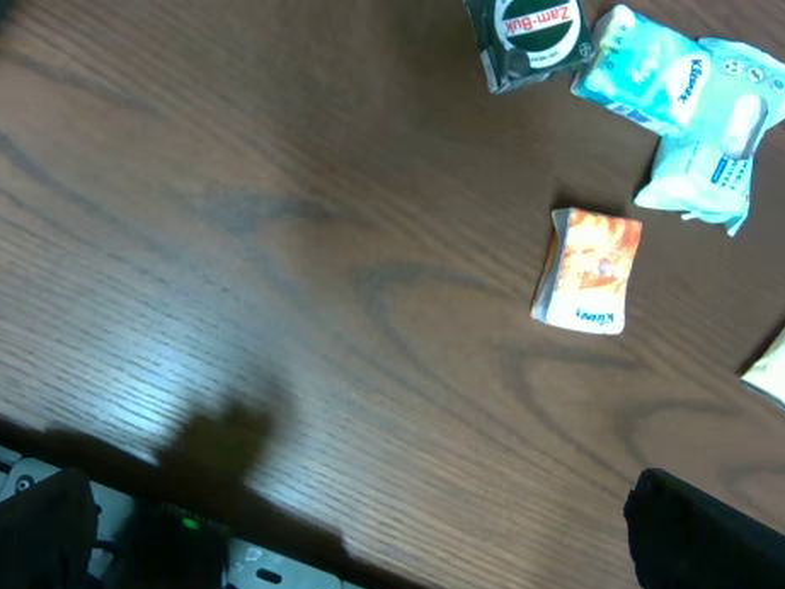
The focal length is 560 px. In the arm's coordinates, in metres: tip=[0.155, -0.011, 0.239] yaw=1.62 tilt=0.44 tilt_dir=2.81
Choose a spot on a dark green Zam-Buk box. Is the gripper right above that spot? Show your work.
Dark green Zam-Buk box: at (532, 33)
Spot straight below the gripper: (285, 340)
Offset right in the image ≈ 0.143 m
Offset up in the image ≈ 0.186 m
Image right, in the arm's axes = (cos(yaw), sin(yaw)) = (cos(1.62), sin(1.62)) = (-0.049, 0.999)
Image up, in the arm's axes = (-sin(yaw), cos(yaw)) = (-0.999, -0.049)
Move = offset right · image right + offset up · image up = 0.143 · (-0.049, 0.999) + 0.186 · (-0.999, -0.049) = (-0.193, 0.134) m
Goal = tip + move = (0.155, -0.011) + (-0.193, 0.134) = (-0.038, 0.123) m
Distance to move = √((-0.193)² + 0.134²) = 0.235 m
Lined up (within 0.02 m)? 0.235 ≥ 0.02, so no
